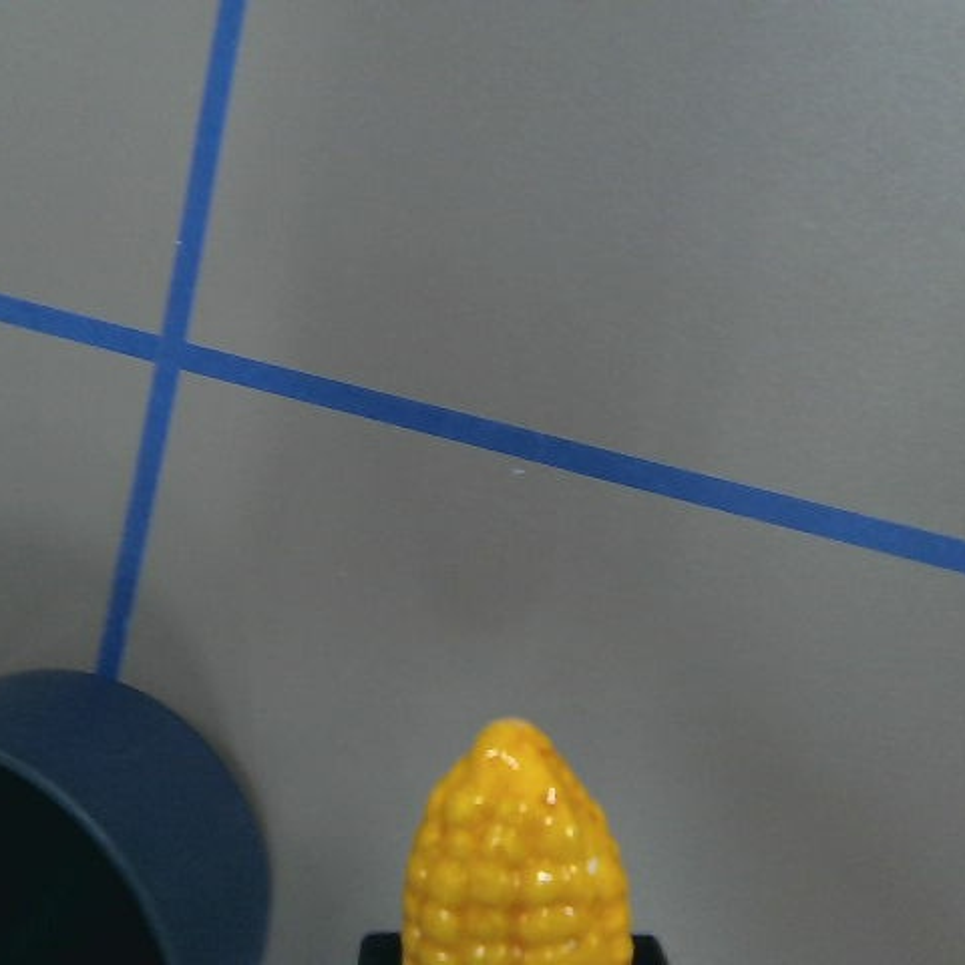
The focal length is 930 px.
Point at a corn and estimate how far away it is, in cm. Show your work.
Position in the image: (513, 855)
Endpoints: (415, 841), (616, 841)
Span in the image = 616 - 415 = 201 px
True span ≈ 3.4 cm
Distance from the camera = focal length × true span / span in the image = 930 × 3.4 / 201 = 15.7 cm
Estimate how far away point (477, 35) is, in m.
0.313
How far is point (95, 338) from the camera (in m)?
0.346
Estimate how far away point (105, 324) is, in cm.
34.4
